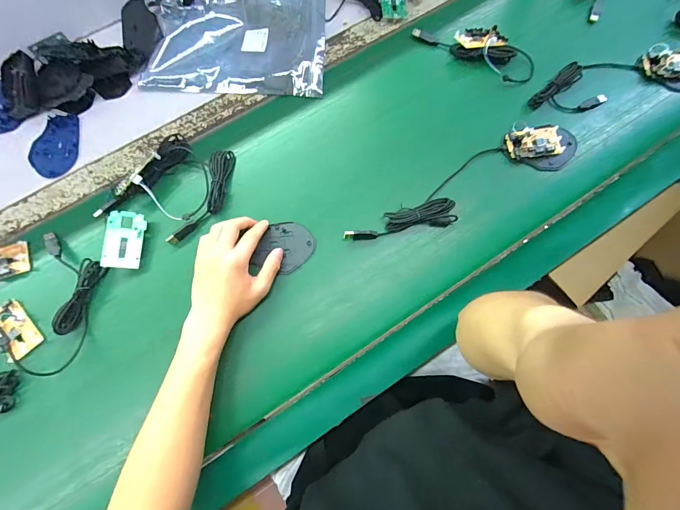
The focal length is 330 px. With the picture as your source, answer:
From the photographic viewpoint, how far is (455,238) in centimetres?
46.7

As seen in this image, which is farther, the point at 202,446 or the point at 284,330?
the point at 284,330

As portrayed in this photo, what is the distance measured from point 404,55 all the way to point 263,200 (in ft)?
1.165

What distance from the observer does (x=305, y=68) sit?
52.8cm

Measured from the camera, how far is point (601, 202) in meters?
0.485

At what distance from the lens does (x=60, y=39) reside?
564 mm

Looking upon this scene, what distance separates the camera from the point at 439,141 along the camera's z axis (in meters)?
0.521

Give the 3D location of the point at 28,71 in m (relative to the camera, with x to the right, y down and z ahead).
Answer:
(-0.516, -0.303, 0.539)

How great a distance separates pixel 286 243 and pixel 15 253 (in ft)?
1.283

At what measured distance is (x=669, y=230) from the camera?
29.88 inches

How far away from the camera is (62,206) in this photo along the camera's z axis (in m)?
0.491

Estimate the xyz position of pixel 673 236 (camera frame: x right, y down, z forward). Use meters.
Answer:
(0.772, -0.044, 0.754)

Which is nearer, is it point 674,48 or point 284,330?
point 284,330

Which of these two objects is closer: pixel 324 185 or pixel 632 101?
pixel 324 185

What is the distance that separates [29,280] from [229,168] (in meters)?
0.324

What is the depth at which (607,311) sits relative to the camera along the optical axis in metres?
0.704

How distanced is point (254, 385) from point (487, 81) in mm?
592

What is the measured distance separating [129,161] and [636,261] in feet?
3.593

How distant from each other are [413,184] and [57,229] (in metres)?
0.538

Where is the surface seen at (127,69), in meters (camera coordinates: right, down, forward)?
(-0.359, -0.312, 0.548)

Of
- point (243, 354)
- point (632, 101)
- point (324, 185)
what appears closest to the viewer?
point (243, 354)

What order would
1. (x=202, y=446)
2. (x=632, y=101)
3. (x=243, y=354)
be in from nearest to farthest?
(x=202, y=446) → (x=243, y=354) → (x=632, y=101)

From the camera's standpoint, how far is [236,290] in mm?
407
